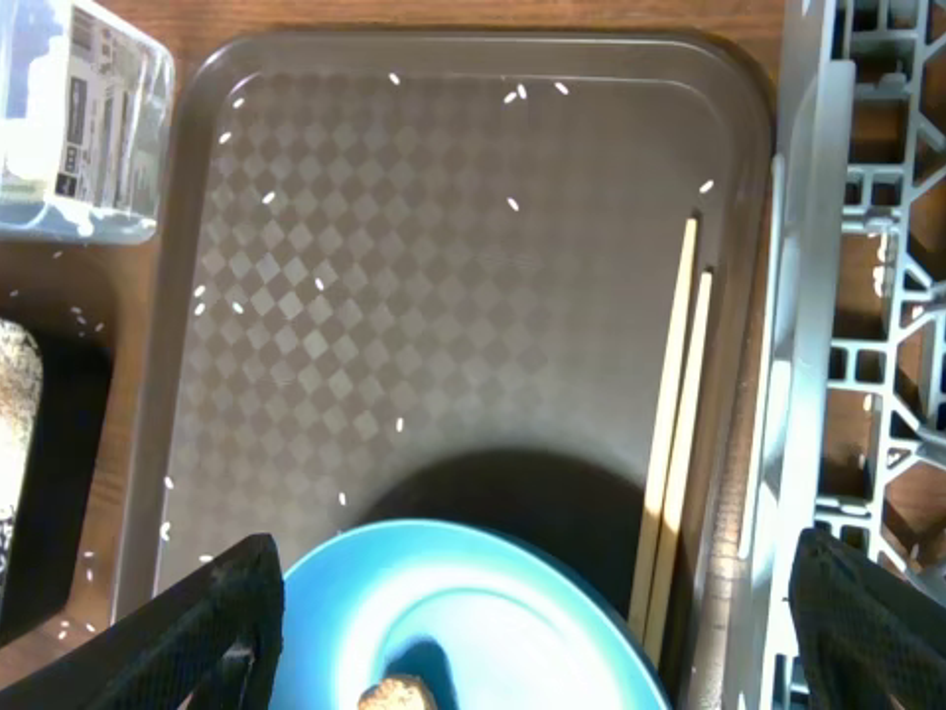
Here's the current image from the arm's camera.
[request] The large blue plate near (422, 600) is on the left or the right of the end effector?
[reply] Left.
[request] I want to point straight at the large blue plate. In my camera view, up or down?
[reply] Down.
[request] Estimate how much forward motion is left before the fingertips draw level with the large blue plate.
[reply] 15.0cm.
